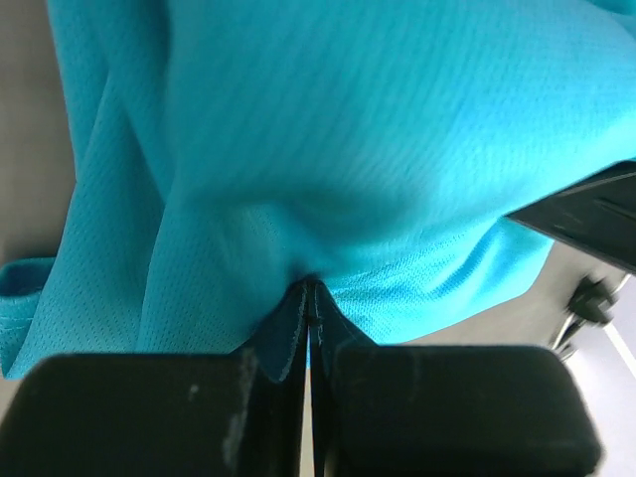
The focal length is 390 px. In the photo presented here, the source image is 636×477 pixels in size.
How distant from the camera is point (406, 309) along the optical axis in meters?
0.176

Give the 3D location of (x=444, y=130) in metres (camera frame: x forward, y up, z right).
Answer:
(0.110, 0.031, 0.035)

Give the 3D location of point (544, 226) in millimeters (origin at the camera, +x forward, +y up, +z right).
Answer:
(183, 7, 106)

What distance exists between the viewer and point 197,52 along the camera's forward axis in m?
0.093

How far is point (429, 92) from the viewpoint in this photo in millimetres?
104

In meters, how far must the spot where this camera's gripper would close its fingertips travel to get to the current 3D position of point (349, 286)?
0.017

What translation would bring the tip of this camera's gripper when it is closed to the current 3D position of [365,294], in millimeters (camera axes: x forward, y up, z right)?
(12, -4, 22)

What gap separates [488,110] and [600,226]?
108mm

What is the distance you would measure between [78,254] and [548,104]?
0.487 ft

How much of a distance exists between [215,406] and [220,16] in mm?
88

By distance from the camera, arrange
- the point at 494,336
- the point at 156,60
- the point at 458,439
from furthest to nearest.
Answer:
the point at 494,336 > the point at 156,60 > the point at 458,439

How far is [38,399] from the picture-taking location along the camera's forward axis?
3.0 centimetres

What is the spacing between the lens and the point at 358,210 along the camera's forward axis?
0.398 ft

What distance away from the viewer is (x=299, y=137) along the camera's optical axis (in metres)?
0.102

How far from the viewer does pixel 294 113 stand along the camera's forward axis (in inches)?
3.89

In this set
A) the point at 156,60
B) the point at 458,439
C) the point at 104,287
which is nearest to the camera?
the point at 458,439

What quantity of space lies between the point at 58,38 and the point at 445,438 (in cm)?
11.0

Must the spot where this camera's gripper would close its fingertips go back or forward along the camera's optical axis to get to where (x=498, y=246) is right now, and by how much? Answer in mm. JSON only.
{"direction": "forward", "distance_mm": 54}

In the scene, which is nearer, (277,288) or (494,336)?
(277,288)

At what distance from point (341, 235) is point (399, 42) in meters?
0.060

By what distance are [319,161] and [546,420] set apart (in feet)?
0.282

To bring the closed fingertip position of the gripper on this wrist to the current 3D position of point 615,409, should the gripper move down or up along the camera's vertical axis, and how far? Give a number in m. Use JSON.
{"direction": "down", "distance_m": 0.279}

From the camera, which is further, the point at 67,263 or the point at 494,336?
the point at 494,336

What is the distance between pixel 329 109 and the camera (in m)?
0.099

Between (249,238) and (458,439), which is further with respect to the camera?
(249,238)

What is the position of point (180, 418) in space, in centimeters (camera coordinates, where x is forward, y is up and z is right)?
(3.0, -1.4, -1.1)

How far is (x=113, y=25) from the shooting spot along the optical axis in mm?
91
